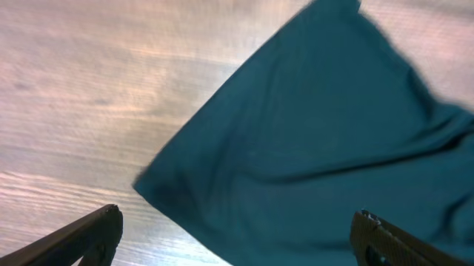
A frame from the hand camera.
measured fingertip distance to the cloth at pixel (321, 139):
30.0 centimetres
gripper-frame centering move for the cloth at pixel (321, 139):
right: 12.7 centimetres, down: 9.6 centimetres
